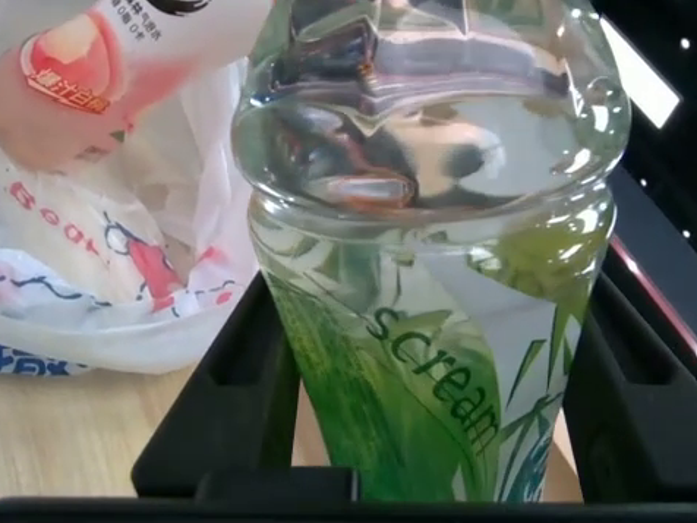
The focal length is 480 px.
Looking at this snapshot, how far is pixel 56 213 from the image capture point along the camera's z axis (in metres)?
0.28

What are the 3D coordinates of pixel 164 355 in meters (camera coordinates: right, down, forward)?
(-0.085, 0.044, 0.233)

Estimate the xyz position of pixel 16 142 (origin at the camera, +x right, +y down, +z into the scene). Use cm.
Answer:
(-17.7, -6.4, 27.3)

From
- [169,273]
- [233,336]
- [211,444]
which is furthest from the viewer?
[169,273]

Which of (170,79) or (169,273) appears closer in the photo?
(170,79)

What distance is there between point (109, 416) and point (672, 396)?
0.23 m

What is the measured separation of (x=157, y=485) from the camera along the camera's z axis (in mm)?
65

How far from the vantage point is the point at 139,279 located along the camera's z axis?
316mm

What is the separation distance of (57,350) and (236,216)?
0.610 feet

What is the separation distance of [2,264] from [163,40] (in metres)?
0.14

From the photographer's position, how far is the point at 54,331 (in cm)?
18.3

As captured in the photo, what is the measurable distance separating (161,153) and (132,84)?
0.353 feet

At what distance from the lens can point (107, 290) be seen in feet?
0.93

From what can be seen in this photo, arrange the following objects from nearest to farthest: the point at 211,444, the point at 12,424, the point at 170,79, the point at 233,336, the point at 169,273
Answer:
1. the point at 211,444
2. the point at 233,336
3. the point at 12,424
4. the point at 170,79
5. the point at 169,273

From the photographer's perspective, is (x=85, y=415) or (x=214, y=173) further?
(x=214, y=173)

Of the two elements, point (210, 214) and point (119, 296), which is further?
point (210, 214)

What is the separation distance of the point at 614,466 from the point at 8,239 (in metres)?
0.27

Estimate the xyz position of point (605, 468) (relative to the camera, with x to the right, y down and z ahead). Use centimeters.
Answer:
(4.3, 3.5, 7.7)

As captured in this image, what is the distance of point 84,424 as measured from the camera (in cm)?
21.5

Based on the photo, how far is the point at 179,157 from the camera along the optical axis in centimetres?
37.3

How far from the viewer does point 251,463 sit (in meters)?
0.07

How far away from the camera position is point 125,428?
232 mm
